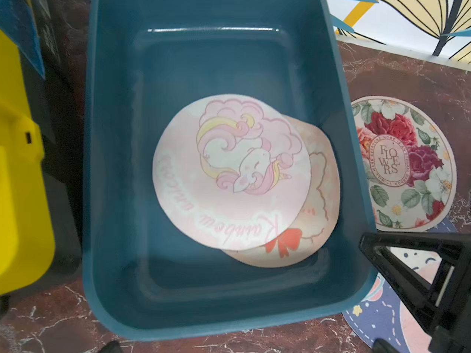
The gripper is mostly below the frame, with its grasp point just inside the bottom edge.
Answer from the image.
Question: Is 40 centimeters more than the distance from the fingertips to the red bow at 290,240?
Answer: yes

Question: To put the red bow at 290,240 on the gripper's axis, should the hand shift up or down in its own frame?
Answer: down

